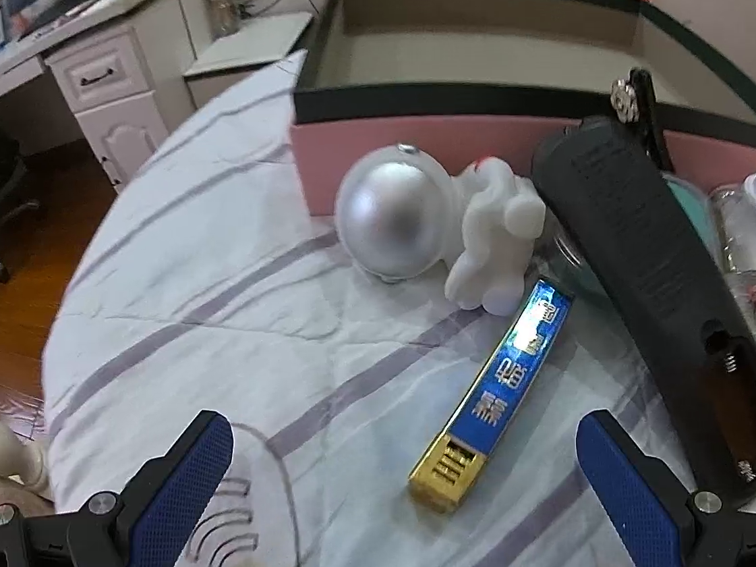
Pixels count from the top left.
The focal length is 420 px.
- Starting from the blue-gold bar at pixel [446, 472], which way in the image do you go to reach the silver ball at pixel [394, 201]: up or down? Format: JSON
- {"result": "up"}
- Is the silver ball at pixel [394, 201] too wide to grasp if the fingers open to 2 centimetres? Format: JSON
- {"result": true}
